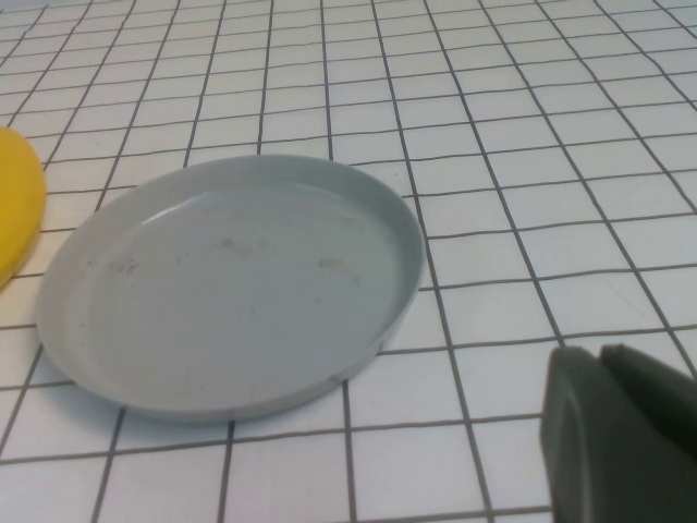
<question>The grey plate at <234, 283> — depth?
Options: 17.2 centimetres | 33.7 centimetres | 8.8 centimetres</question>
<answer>33.7 centimetres</answer>
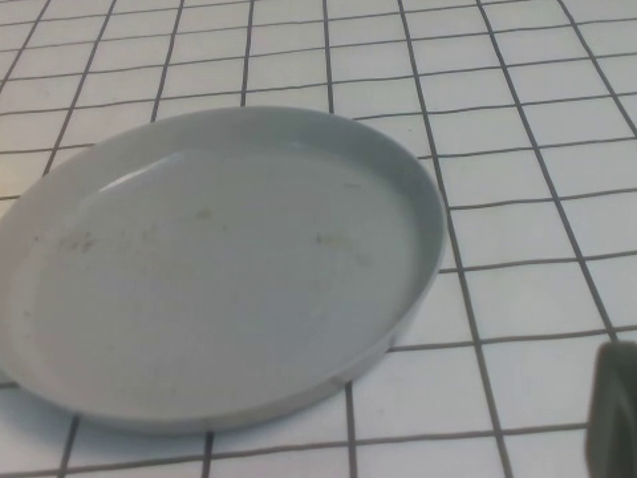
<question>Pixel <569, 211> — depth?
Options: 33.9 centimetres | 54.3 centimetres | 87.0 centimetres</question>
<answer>33.9 centimetres</answer>
